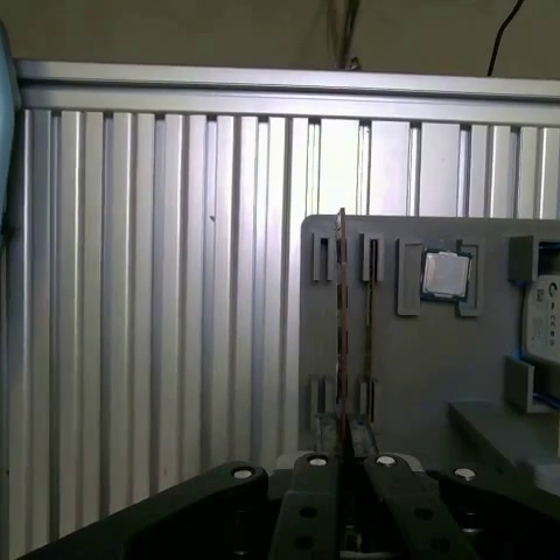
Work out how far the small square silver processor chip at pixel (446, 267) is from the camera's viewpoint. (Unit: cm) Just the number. 34.1
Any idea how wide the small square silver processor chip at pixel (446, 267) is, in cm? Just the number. 3.4
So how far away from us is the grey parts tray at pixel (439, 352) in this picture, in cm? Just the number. 35.6
